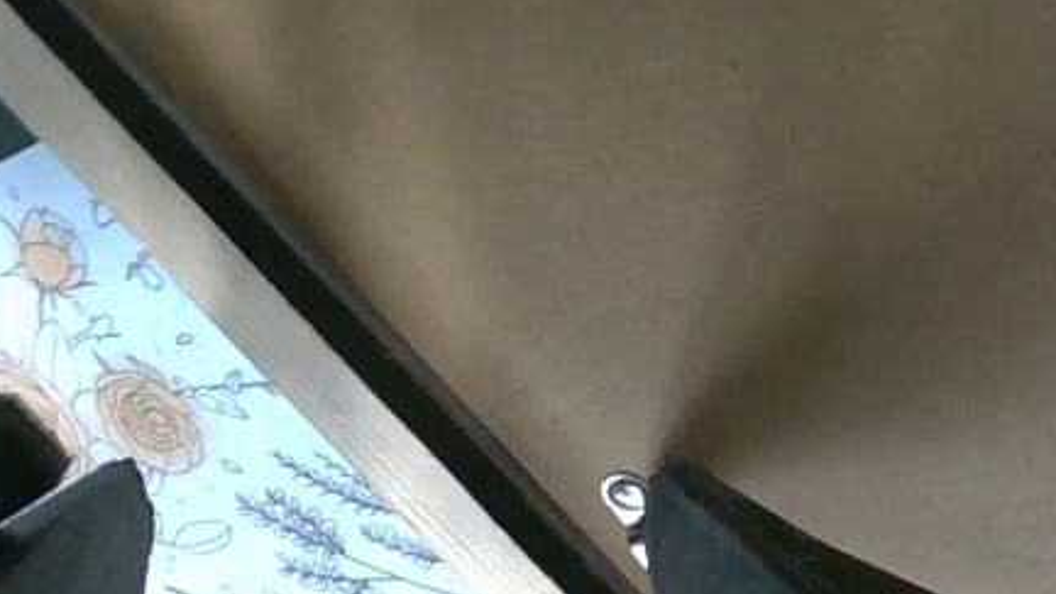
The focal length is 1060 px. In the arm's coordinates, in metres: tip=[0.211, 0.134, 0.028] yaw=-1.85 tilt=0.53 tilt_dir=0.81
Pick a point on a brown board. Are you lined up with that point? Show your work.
Brown board: pixel (827, 96)
Spot straight below the gripper: (430, 436)
Error right in the image: about 0.043 m
Error up in the image: about 0.058 m
Image right, in the arm's axes = (cos(yaw), sin(yaw)) = (cos(-1.85), sin(-1.85)) = (-0.276, -0.961)
Image up, in the arm's axes = (-sin(yaw), cos(yaw)) = (0.961, -0.276)
Move = error right * image right + error up * image up = 0.043 * (-0.276, -0.961) + 0.058 * (0.961, -0.276) = (0.044, -0.057) m
Target = tip + move = (0.211, 0.134) + (0.044, -0.057) = (0.255, 0.077) m
Length of the move = sqrt(0.044^2 + (-0.057)^2) = 0.072 m
Lined up (within 0.02 m)? 0.072 >= 0.02, so no
